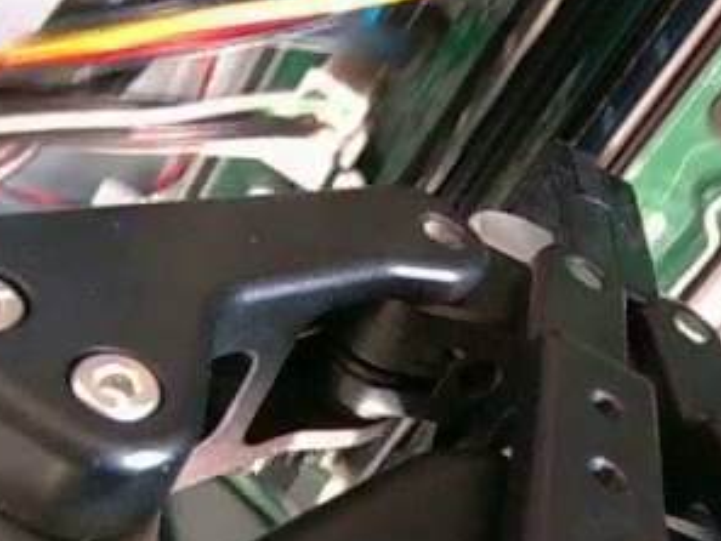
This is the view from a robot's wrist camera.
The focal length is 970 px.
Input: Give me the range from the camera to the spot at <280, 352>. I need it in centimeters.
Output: It's 10cm away.
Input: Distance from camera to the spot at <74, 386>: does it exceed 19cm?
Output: No.
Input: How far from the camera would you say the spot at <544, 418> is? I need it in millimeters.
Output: I'd estimate 87mm.
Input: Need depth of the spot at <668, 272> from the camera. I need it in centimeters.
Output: About 19cm from the camera.
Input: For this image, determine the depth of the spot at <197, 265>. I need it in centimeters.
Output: Roughly 10cm.
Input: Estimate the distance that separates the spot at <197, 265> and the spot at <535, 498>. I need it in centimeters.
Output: About 4cm.
